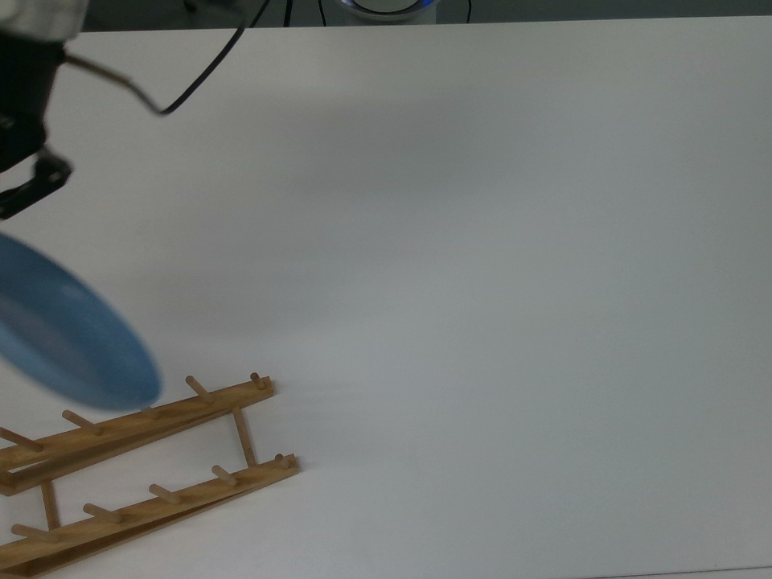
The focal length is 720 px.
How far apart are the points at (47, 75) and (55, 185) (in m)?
0.078
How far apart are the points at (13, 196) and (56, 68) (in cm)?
9.8
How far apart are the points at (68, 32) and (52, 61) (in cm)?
2.4
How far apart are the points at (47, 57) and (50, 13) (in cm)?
3.3
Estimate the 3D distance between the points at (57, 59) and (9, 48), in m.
0.046
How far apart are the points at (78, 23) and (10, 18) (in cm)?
4.6
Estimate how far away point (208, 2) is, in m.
0.538
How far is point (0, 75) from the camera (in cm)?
45.7
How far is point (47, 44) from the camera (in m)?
0.497
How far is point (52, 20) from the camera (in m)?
0.456
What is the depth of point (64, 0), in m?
0.455
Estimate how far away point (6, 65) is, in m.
0.456
